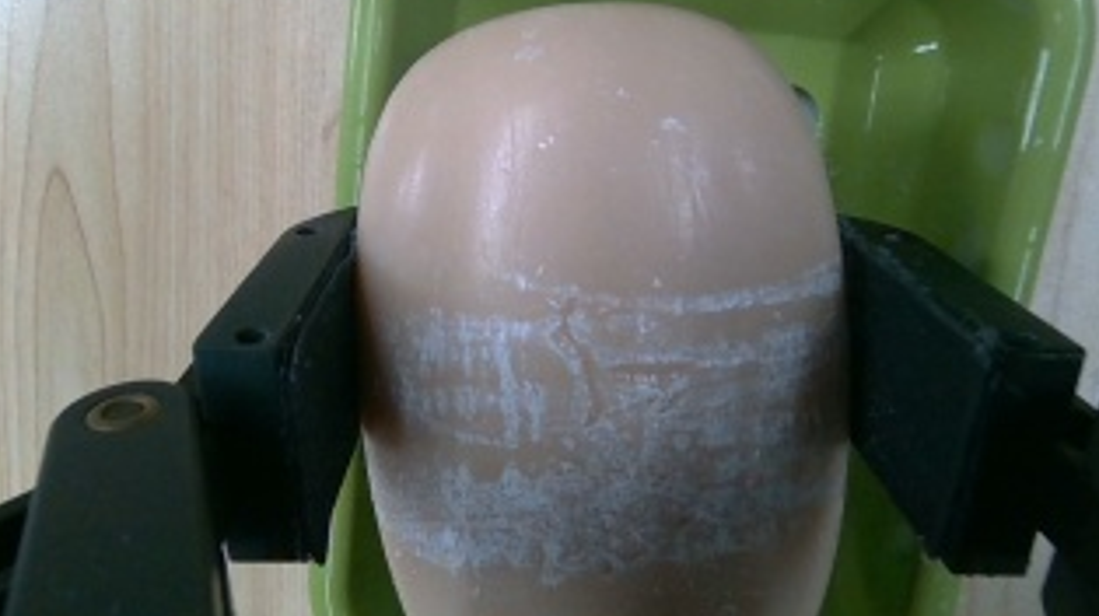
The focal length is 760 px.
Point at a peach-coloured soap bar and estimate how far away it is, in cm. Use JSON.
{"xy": [603, 267], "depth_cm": 6.7}
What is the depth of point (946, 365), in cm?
6.7
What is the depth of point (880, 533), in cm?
10.5
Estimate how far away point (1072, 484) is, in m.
0.061
